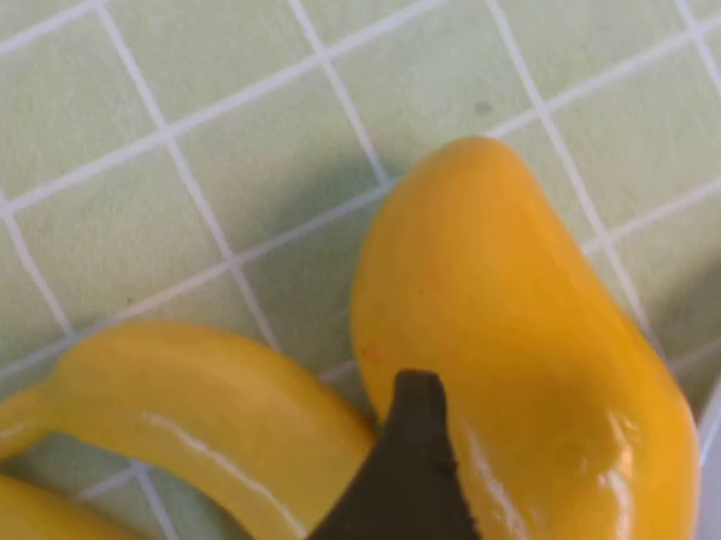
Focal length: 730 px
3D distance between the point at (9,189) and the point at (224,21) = 0.073 metres
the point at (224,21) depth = 0.196 metres
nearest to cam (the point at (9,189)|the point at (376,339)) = The point at (376,339)
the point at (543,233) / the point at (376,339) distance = 0.040 metres
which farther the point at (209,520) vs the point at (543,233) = The point at (209,520)
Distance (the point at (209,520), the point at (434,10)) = 0.149 metres
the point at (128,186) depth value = 0.197 metres
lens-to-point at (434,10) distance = 0.195 metres
